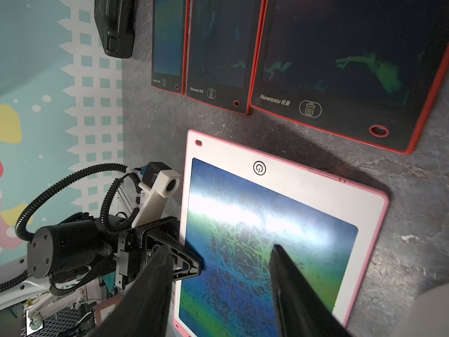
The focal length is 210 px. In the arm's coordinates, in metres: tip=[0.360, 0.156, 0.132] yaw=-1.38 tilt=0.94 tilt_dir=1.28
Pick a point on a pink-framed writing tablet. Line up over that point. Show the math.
Pink-framed writing tablet: pixel (268, 237)
Where the gripper would land: (333, 205)
Gap right in the image ≈ -0.052 m
Gap up in the image ≈ -0.041 m
Image right, in the arm's axes = (cos(yaw), sin(yaw)) = (cos(-1.38), sin(-1.38)) = (0.190, -0.982)
Image up, in the arm's axes = (-sin(yaw), cos(yaw)) = (0.982, 0.190)
Move = gap right * image right + gap up * image up = -0.052 * (0.190, -0.982) + (-0.041) * (0.982, 0.190) = (-0.050, 0.043) m
Goal = tip + move = (0.360, 0.156) + (-0.050, 0.043) = (0.310, 0.199) m
Length of the move = sqrt((-0.050)^2 + 0.043^2) = 0.066 m
Lined up to begin with (within 0.02 m)? 0.066 >= 0.02, so no
